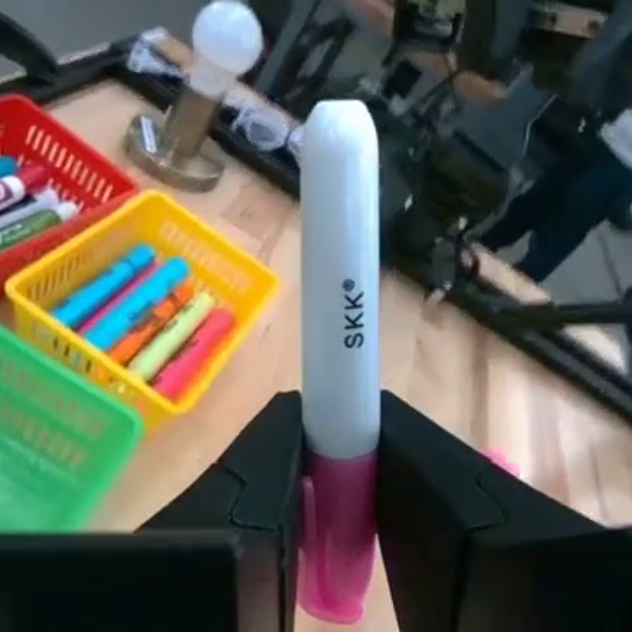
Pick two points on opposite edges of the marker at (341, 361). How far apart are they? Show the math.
Physical span ~ 1.1 cm
Opposite edges: (302, 361), (378, 361)
Apparent span = 378 - 302 = 76 px
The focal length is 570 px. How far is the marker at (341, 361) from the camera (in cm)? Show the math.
Depth = focal length * physical span / apparent span = 570 * 1.1 / 76 = 8.2 cm
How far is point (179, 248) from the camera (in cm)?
40.8
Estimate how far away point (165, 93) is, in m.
0.588
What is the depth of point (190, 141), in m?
0.517
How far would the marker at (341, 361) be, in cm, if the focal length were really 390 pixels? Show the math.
Depth = focal length * physical span / apparent span = 390 * 1.1 / 76 = 5.6 cm
